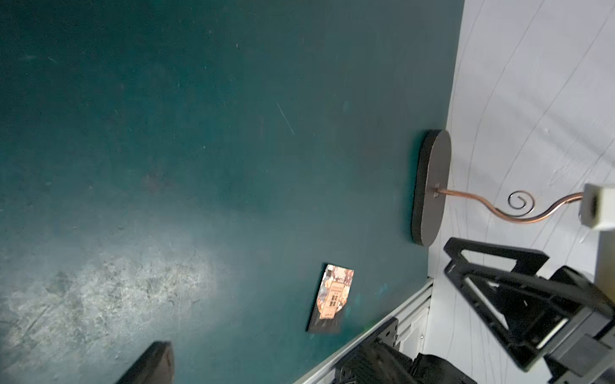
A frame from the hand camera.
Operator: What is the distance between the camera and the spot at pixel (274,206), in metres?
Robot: Approx. 0.298 metres
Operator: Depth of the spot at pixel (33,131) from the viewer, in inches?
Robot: Approx. 5.5 inches
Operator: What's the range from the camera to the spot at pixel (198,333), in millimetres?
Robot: Approx. 246 millimetres
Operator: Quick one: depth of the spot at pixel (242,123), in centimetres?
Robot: Approx. 25.1 centimetres
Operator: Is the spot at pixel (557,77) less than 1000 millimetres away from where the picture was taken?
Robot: Yes
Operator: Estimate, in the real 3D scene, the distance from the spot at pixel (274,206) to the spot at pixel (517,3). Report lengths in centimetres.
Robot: Approx. 64.2 centimetres
